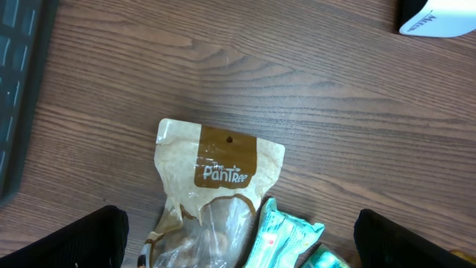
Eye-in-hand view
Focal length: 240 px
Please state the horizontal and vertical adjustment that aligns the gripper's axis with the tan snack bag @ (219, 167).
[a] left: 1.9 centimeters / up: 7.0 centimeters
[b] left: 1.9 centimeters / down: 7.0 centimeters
[b]

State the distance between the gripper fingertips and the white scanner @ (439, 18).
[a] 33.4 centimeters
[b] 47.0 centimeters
[a]

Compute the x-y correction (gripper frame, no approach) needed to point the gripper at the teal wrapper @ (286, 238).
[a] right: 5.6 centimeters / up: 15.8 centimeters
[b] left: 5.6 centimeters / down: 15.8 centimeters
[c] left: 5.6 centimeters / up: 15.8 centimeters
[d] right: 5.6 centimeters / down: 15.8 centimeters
[d]

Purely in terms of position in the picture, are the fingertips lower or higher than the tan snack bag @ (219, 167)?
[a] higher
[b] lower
[b]

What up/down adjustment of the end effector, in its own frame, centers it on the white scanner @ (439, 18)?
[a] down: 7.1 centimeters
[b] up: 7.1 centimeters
[b]

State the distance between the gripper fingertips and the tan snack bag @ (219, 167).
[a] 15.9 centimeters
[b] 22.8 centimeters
[a]

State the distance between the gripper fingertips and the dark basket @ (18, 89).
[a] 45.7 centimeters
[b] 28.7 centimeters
[b]

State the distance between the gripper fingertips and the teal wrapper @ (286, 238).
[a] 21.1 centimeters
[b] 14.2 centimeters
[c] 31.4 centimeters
[a]

